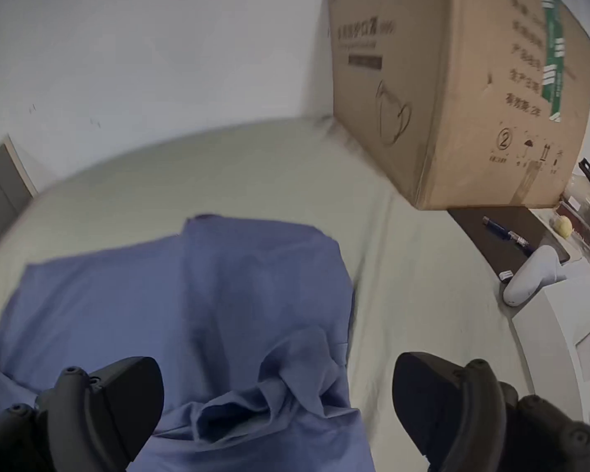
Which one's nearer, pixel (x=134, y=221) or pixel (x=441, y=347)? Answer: Pixel (x=441, y=347).
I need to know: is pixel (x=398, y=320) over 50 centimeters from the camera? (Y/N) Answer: N.
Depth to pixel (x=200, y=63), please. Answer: ~62.1 centimeters.
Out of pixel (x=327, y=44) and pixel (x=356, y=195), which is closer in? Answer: Pixel (x=356, y=195).
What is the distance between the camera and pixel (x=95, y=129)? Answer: ~66.3 centimeters.
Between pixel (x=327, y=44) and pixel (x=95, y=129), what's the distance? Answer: ~94.1 centimeters.
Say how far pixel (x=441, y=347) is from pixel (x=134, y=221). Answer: ~49.8 centimeters.
